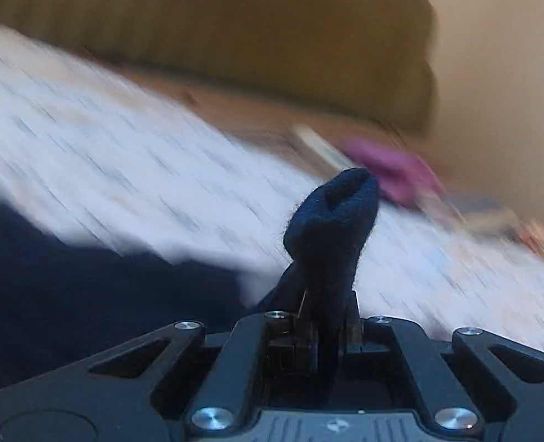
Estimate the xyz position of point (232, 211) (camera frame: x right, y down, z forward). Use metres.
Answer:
(-0.035, -0.008, 0.369)

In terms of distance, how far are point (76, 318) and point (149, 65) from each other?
0.780m

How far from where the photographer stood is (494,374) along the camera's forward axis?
6.8cm

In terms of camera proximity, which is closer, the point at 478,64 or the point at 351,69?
the point at 351,69

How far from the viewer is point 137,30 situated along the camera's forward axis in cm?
77.5

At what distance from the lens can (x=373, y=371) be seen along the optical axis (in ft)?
0.316

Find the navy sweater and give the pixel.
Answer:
(333,229)

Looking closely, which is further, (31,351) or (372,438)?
(31,351)

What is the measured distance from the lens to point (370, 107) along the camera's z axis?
149.9 cm

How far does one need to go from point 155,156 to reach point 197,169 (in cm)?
4.5

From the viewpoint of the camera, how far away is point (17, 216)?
0.762ft

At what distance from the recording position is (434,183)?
0.827 metres

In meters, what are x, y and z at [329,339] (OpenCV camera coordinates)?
(0.015, 0.032, 0.107)

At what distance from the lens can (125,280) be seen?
23.8 cm

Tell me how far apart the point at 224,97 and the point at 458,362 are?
917 millimetres

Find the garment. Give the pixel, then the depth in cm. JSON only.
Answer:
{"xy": [36, 301], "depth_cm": 18.7}

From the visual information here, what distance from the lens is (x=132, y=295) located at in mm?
230

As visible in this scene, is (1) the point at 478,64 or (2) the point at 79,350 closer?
(2) the point at 79,350

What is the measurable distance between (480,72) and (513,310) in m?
1.749
